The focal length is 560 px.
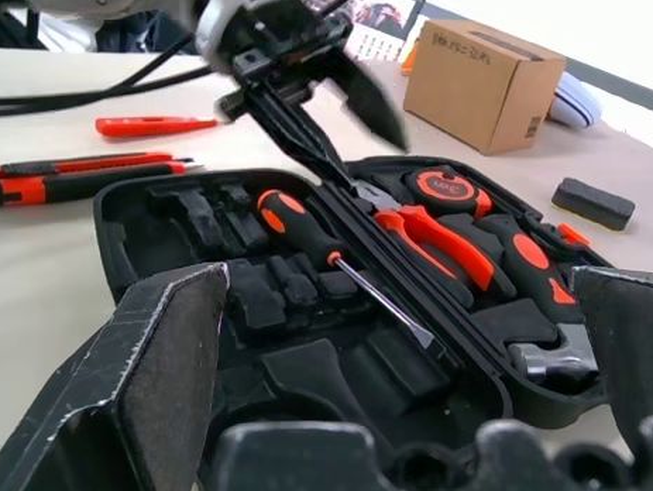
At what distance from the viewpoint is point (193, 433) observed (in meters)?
0.079

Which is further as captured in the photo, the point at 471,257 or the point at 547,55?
the point at 547,55

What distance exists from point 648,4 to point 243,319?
860mm

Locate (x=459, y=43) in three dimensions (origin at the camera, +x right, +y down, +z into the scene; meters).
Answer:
(0.138, -0.209, 0.572)

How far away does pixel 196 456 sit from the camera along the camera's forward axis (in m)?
0.080

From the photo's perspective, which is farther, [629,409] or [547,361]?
[547,361]

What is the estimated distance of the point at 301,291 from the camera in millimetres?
289

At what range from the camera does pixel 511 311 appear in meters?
0.303

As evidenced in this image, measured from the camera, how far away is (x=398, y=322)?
286 mm

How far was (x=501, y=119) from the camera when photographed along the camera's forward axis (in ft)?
1.843

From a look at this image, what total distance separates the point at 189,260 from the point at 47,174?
0.388 ft

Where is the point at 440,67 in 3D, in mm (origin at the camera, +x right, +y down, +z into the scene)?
(123, -190, 593)

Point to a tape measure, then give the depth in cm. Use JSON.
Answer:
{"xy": [442, 186], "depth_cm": 41.7}

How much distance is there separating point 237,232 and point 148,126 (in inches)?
7.24

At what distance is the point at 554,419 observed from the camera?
25.3 cm

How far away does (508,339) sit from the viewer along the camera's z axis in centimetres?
28.3

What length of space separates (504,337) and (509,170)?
32.0 cm

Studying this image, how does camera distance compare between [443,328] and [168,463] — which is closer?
[168,463]
